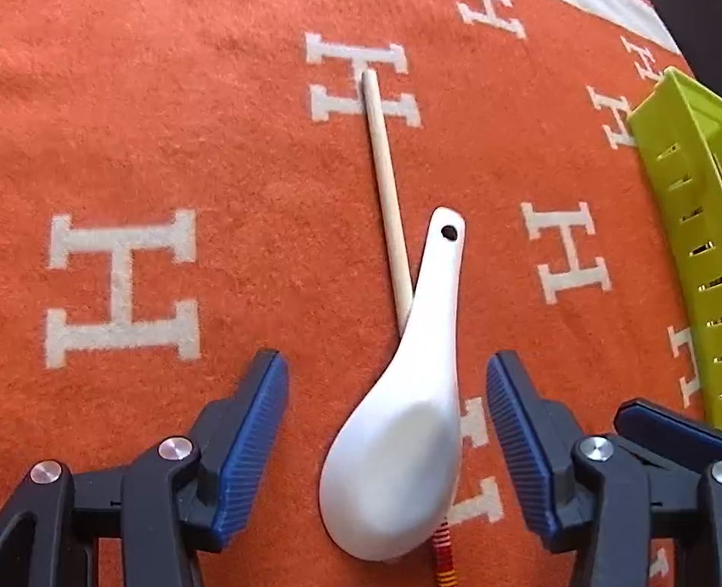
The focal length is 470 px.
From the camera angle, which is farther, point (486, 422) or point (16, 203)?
point (486, 422)

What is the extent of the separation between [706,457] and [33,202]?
0.236m

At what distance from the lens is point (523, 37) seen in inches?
8.80

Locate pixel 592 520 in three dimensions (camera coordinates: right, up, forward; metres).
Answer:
(0.037, -0.039, 0.064)

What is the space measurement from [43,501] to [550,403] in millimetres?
105

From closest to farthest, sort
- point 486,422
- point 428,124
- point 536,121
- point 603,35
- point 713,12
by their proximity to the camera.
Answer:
point 486,422, point 428,124, point 536,121, point 603,35, point 713,12

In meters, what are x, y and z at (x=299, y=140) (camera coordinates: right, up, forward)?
(-0.022, 0.052, 0.153)

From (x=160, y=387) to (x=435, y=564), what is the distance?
3.87 inches

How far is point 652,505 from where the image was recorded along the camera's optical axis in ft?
0.222

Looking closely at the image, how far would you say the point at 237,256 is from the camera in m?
0.135

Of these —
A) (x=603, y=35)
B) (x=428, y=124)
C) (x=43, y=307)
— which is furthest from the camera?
(x=603, y=35)

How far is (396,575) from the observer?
0.126 meters

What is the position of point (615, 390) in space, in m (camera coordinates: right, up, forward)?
(0.109, -0.045, 0.178)

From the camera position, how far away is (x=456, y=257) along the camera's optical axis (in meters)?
0.157

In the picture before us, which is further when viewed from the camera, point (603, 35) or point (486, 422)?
point (603, 35)

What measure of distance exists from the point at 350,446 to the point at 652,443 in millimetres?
112

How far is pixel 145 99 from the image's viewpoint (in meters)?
0.135

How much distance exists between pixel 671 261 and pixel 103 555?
0.944 feet

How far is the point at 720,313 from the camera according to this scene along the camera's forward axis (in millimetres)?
192

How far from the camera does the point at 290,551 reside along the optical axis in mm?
118

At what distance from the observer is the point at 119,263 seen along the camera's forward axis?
12.1cm

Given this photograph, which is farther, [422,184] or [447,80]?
[447,80]

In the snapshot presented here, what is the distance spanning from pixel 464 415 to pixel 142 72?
16.1 centimetres
